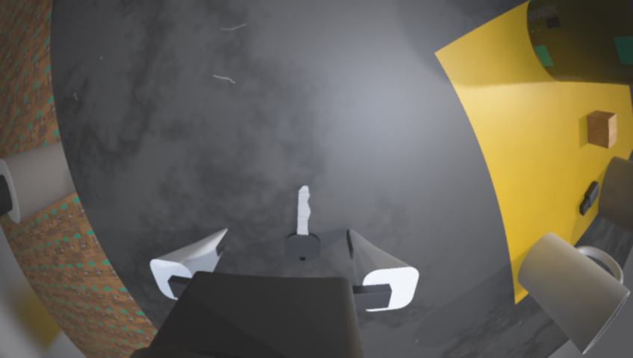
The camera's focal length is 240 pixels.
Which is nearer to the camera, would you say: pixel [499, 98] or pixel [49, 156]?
Pixel [499, 98]

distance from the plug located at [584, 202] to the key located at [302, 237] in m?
0.301 m

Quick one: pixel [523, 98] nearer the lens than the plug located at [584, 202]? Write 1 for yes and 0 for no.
1

